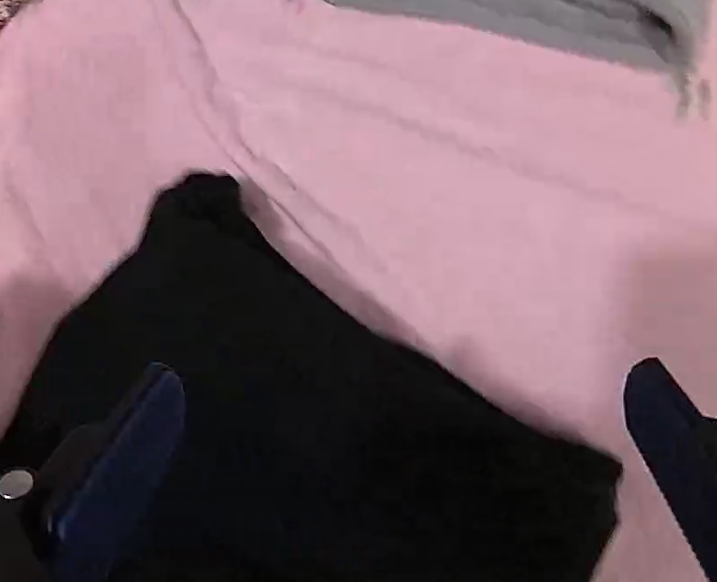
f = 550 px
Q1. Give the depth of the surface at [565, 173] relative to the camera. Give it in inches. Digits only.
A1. 10.7

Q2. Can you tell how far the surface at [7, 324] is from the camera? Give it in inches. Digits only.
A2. 11.9

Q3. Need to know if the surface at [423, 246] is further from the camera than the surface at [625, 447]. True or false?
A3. True

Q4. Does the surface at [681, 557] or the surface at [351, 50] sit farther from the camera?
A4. surface at [351, 50]

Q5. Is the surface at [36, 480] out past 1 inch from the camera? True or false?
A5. True

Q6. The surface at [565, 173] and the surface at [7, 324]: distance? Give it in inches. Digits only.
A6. 13.8

